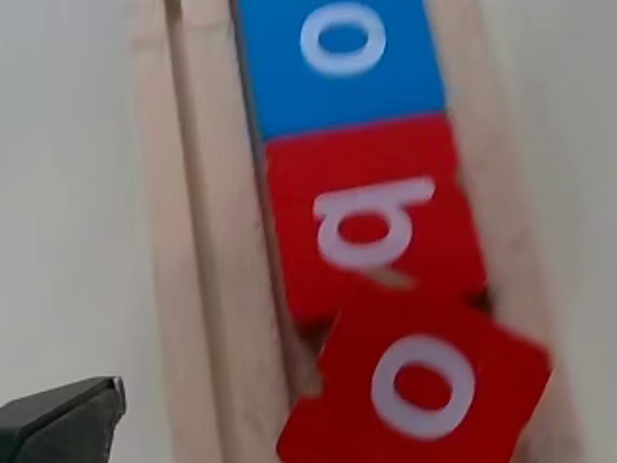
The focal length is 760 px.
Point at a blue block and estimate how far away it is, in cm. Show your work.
Position in the image: (336, 37)
Edges: (247, 60), (428, 30)
Apparent size = sqrt((428 - 247)^2 + (60 - 30)^2) = 183 px
Physical size: about 2.8 cm
Depth = focal length * physical size / apparent size = 760 * 2.8 / 183 = 11.6 cm
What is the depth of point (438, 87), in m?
0.115
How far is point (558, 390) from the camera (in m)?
0.109
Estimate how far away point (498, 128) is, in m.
0.121
